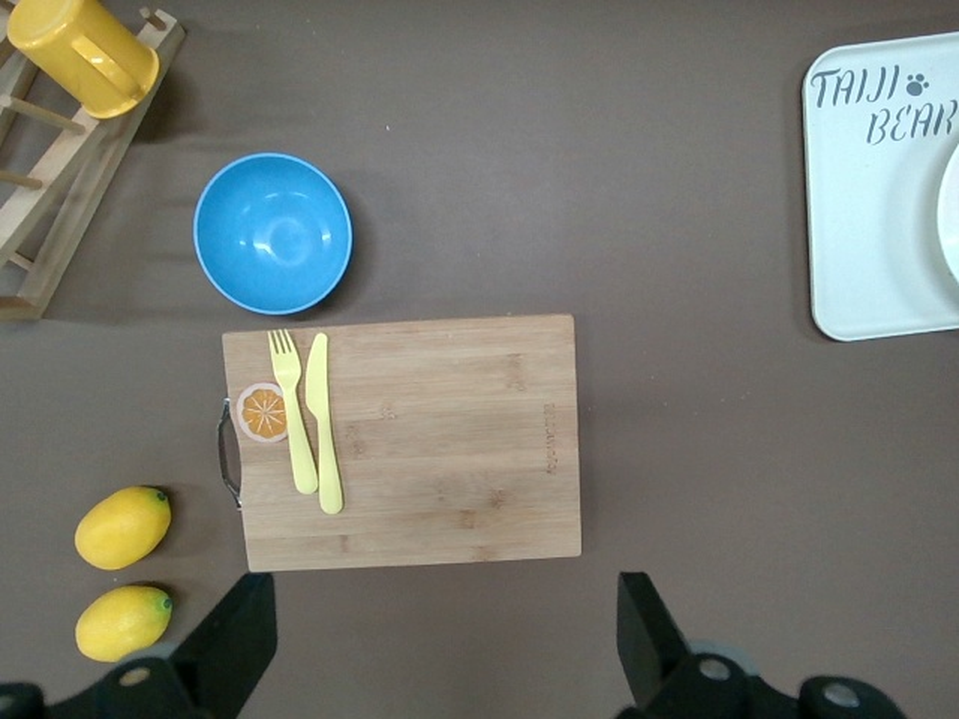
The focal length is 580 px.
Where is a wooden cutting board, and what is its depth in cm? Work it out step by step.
Location: (454, 411)
Endpoints: (241, 451), (577, 435)
Size in the image = √((577 − 241)² + (451 − 435)²) = 336 px
Actual size ≈ 32.2 cm
Depth = focal length × actual size / size in the image = 580 × 32.2 / 336 = 55.6 cm
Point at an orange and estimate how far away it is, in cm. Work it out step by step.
Location: (261, 411)
Endpoints: (261, 382), (261, 441)
Size in the image = 441 − 382 = 59 px
Actual size ≈ 5.6 cm
Depth = focal length × actual size / size in the image = 580 × 5.6 / 59 = 55.1 cm
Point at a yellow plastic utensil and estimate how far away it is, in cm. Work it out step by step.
Location: (285, 358)
Endpoints: (279, 330), (310, 491)
Size in the image = √((310 − 279)² + (491 − 330)²) = 164 px
Actual size ≈ 15.6 cm
Depth = focal length × actual size / size in the image = 580 × 15.6 / 164 = 55.2 cm
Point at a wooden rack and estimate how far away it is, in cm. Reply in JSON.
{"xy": [75, 171], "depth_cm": 48.0}
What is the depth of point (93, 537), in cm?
51.8
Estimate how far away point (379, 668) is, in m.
0.595
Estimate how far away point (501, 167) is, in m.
0.535
